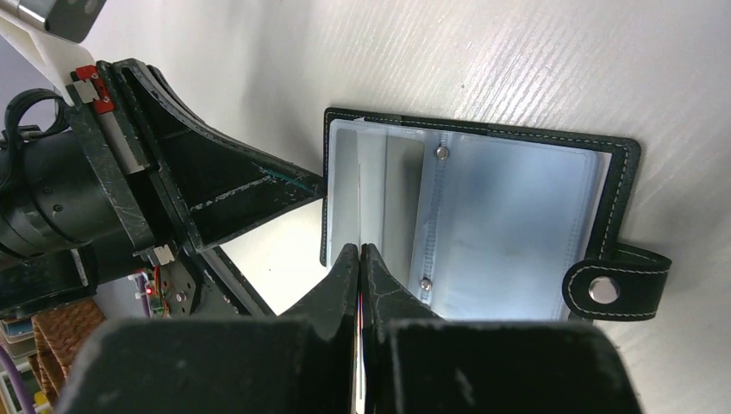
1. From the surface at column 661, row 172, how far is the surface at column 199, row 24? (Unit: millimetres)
Just about 310 mm.
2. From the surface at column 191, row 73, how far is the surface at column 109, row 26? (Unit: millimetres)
Just about 164 mm.
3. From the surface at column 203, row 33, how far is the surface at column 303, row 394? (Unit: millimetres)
Just about 316 mm.
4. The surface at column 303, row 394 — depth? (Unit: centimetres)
About 3.6 cm.
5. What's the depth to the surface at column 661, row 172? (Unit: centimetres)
Roughly 13.4 cm.
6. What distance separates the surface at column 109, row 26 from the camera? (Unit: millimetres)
Its depth is about 385 mm.
